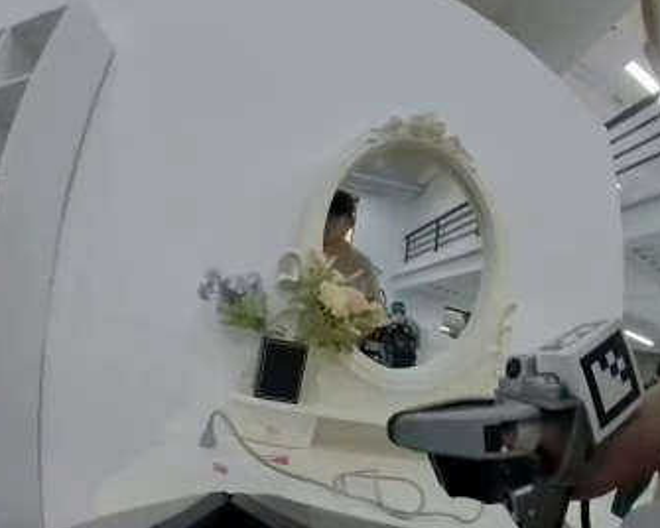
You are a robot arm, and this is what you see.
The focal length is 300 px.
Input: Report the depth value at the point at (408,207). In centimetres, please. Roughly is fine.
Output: 88 centimetres.
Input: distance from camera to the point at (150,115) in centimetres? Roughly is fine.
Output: 82 centimetres.
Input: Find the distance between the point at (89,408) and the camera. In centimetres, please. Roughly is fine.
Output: 59 centimetres.
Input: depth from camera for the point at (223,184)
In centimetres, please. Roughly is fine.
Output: 79 centimetres.
